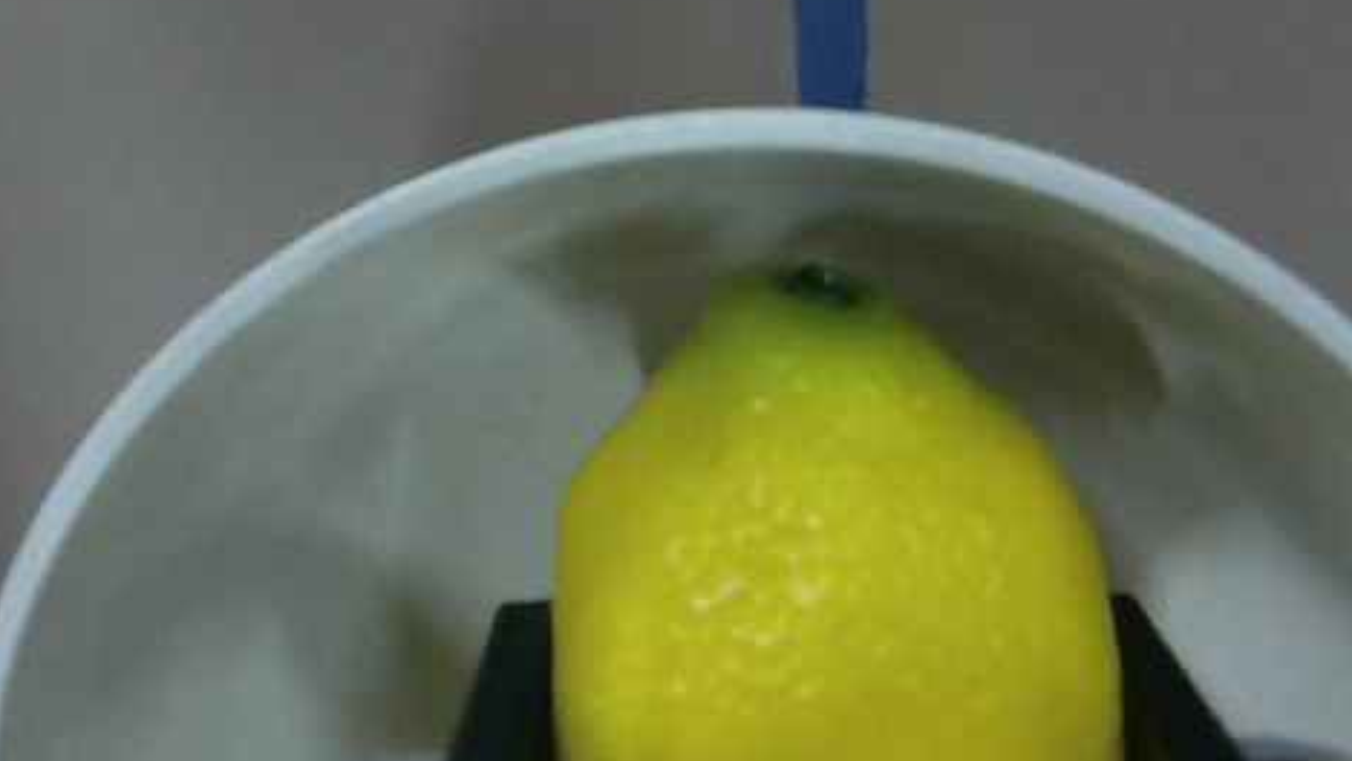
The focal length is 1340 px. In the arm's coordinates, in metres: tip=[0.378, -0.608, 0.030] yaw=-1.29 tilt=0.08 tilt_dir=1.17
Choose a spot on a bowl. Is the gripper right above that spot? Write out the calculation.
Bowl: at (269, 557)
Where the gripper would land: (813, 667)
Error right in the picture ≈ -0.063 m
Error up in the picture ≈ 0.015 m
Picture right, in the arm's axes = (cos(yaw), sin(yaw)) = (cos(-1.29), sin(-1.29)) = (0.277, -0.961)
Picture up, in the arm's axes = (-sin(yaw), cos(yaw)) = (0.961, 0.277)
Move = error right × picture right + error up × picture up = -0.063 × (0.277, -0.961) + 0.015 × (0.961, 0.277) = (-0.003, 0.065) m
New position = tip + move = (0.378, -0.608) + (-0.003, 0.065) = (0.375, -0.543) m
Distance to move = √((-0.003)² + 0.065²) = 0.065 m
Lined up (within 0.02 m)? 0.065 ≥ 0.02, so no
